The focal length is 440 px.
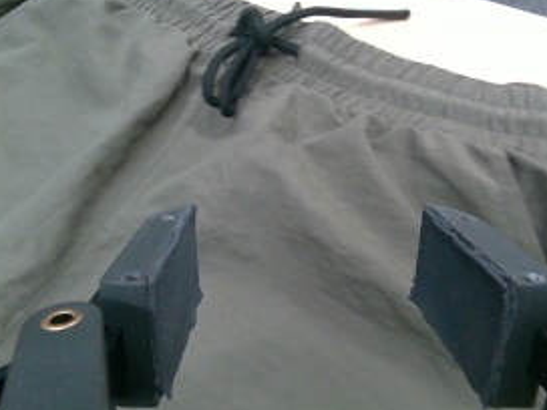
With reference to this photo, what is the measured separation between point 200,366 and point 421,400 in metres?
0.088

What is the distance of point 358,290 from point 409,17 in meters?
0.190

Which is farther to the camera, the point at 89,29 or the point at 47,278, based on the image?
the point at 89,29

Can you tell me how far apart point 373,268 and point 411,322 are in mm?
27

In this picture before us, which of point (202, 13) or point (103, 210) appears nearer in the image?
point (103, 210)

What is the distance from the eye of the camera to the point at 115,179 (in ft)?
0.704

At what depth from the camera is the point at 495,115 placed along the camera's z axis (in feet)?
0.740

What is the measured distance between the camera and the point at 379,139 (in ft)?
0.721

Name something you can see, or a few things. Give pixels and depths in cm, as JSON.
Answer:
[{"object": "drawstring", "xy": [244, 45], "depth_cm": 24.0}]

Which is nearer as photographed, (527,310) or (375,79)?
(527,310)

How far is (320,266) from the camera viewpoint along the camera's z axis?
19.1 centimetres

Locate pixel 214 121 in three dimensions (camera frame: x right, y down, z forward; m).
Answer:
(-0.031, -0.044, 0.233)

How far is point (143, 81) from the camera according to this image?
0.792ft

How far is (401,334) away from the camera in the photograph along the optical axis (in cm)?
17.9

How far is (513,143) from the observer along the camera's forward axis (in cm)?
22.0

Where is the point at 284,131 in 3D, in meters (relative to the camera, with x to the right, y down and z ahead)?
(0.006, -0.037, 0.224)

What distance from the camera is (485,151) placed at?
0.208m

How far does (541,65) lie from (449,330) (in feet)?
0.752
